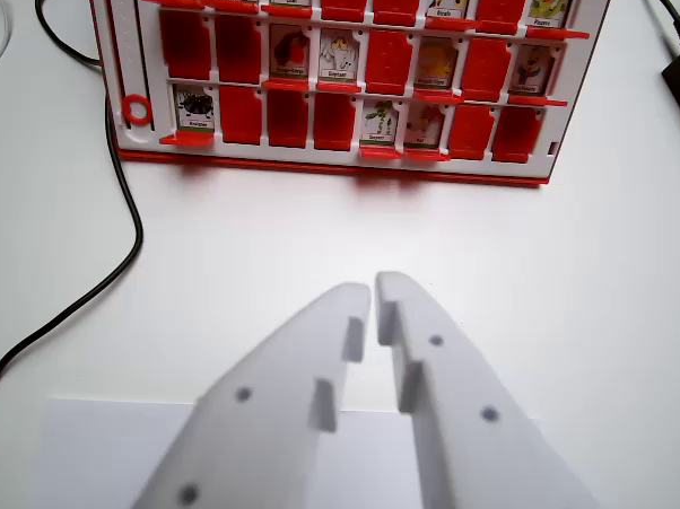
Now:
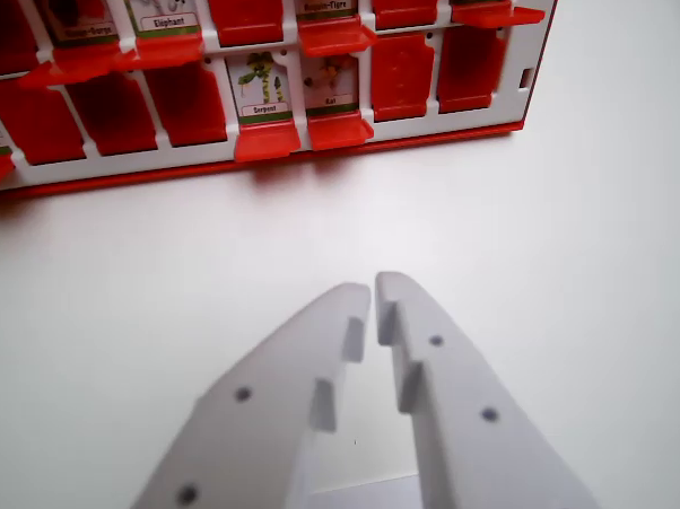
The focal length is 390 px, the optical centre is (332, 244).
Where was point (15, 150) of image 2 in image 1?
[217, 130]
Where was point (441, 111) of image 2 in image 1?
[493, 159]
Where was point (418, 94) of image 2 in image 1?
[480, 144]
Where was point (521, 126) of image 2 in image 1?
[547, 182]
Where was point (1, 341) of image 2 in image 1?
[167, 249]
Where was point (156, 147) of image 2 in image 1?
[304, 146]
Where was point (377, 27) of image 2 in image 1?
[461, 97]
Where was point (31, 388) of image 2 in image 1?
[179, 284]
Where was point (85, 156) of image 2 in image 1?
[259, 143]
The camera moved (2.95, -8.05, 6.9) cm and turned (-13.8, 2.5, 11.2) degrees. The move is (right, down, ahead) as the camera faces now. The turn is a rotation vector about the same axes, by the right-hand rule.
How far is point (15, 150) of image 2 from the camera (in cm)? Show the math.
In image 1: (217, 130)
Lens distortion: small
Without the rotation = (217, 130) rotated by (13.8, -2.5, -11.2) degrees = (153, 46)
Parallax in x = 153 − 15 = 138 px
Pixels from centre = 153 − 332 = -179 px
Depth = (focal length × move right − pixels from centre × move ahead) / parallax = (390 × 2.95 − (-179) × 6.9) / 138 = (1150.5 − (-1235.1)) / 138 = 2385.6 / 138 = 17.3 cm
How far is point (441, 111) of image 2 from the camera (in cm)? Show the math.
In image 1: (493, 159)
Lens distortion: small
Without the rotation = (493, 159) rotated by (13.8, -2.5, -11.2) degrees = (457, 24)
Parallax in y = 24 − 111 = -87 px
Pixels from centre = 24 − 244 = -220 px
Depth = (focal length × move down − pixels from centre × move ahead) / parallax = (390 × (-8.05) − (-220) × 6.9) / (-87) = (-3139.5 − (-1518)) / (-87) = -1621.5 / (-87) = 18.6 cm
